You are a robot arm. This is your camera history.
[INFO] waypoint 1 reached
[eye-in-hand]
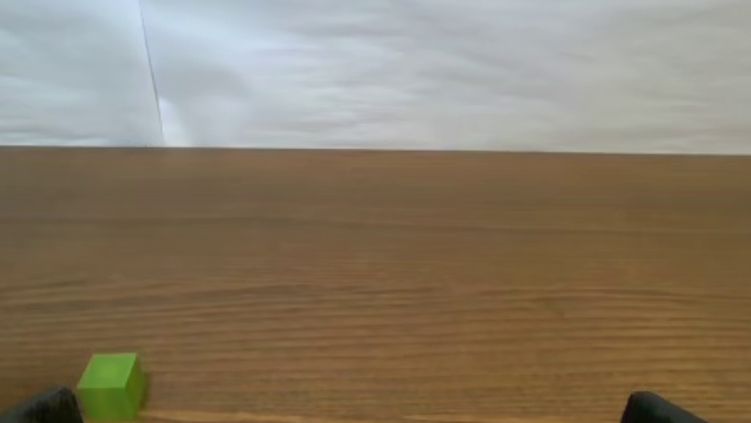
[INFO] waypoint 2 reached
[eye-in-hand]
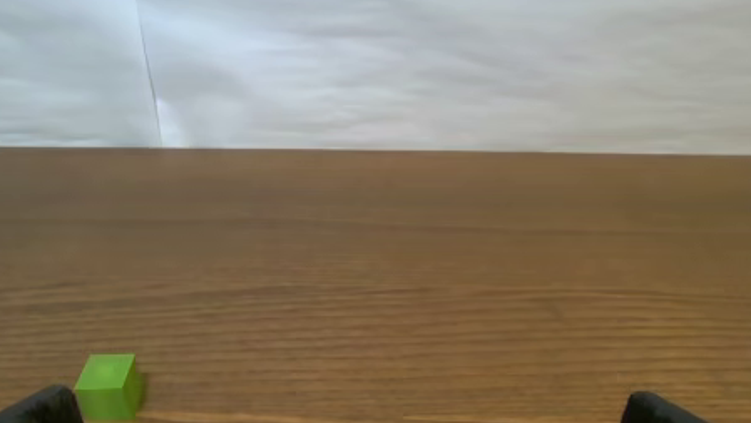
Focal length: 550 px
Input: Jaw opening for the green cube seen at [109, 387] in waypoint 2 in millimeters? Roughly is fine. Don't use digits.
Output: thirty-six millimetres
